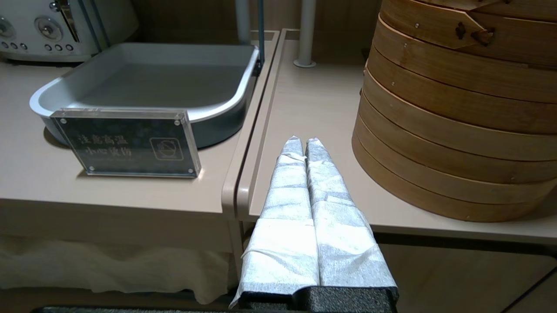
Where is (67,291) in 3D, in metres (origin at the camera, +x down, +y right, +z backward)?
(0.267, -0.429, -0.567)

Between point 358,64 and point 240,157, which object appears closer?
point 240,157

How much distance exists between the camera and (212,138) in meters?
0.443

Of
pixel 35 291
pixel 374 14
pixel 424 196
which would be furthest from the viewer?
pixel 374 14

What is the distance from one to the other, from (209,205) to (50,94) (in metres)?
0.368

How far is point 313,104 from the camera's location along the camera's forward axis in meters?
0.540

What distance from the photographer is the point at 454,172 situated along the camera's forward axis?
311 mm

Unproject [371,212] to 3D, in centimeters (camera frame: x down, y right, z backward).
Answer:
(6.6, 11.7, -35.5)

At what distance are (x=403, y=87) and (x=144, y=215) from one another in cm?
36.0

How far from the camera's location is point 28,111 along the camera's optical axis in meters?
0.530

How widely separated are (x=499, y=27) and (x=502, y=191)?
0.176m

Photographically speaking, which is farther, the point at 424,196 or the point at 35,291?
the point at 35,291

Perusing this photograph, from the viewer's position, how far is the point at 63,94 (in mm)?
517

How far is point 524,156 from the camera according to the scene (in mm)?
280

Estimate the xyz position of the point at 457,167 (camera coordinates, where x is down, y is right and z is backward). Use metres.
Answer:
(0.008, 0.195, -0.307)

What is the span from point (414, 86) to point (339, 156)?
6.51 inches

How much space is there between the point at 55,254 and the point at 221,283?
0.289m

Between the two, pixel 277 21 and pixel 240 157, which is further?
pixel 277 21

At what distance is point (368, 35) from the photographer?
0.785 meters

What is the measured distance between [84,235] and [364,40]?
75.7cm

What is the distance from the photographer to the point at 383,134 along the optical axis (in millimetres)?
351

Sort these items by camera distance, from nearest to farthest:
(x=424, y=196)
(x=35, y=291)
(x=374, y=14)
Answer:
(x=424, y=196), (x=35, y=291), (x=374, y=14)

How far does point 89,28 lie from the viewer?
634 millimetres
